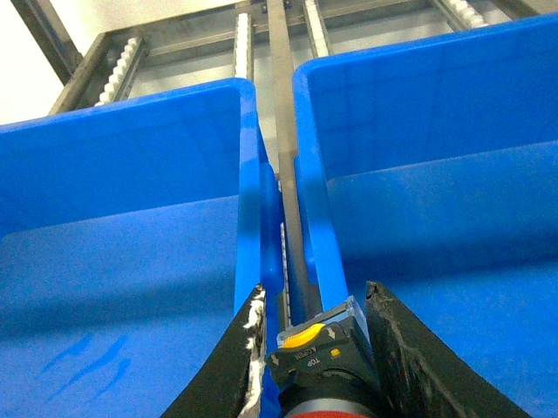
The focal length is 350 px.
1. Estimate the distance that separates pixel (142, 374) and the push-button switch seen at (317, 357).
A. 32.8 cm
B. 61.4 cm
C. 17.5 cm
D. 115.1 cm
A.
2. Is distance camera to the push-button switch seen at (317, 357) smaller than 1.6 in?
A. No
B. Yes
A.
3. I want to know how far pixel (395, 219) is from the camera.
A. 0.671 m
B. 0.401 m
B.
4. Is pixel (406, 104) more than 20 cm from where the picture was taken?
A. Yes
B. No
A.
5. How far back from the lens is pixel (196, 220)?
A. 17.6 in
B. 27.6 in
A.
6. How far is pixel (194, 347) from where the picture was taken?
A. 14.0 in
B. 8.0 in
A.
